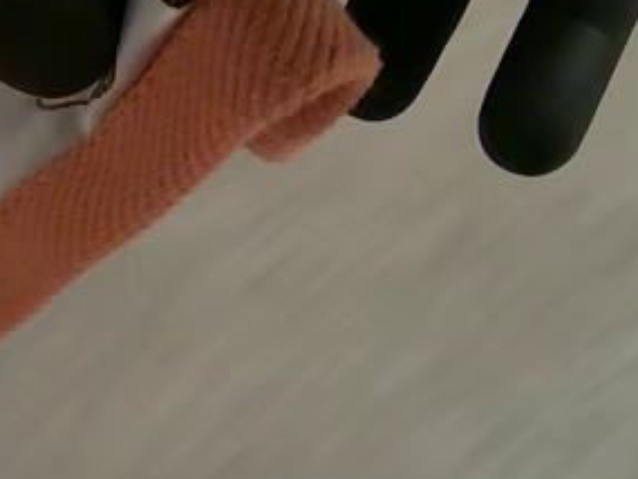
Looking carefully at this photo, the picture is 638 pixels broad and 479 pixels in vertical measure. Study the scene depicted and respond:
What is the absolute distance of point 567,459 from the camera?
19.56 inches

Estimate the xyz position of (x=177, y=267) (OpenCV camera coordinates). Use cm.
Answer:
(-8.0, 1.5, 50.3)

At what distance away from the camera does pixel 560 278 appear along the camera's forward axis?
47.0 cm

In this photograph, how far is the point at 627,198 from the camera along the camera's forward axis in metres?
0.444

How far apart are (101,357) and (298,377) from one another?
4.65 inches

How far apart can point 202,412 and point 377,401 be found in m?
0.104

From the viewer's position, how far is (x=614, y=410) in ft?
1.584

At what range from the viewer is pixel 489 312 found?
487mm

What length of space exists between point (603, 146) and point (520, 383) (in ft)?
0.454

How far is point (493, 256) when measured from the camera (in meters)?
0.477

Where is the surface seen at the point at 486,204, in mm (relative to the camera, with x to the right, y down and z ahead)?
(87, -19, 468)

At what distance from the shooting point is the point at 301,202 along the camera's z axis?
48.2cm

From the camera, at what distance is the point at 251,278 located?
1.641 feet

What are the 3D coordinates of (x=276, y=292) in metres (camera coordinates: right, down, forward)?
(-0.024, 0.029, 0.501)

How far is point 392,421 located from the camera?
0.507m

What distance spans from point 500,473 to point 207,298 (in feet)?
0.615

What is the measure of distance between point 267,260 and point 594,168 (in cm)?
17.9

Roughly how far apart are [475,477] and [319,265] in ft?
0.479
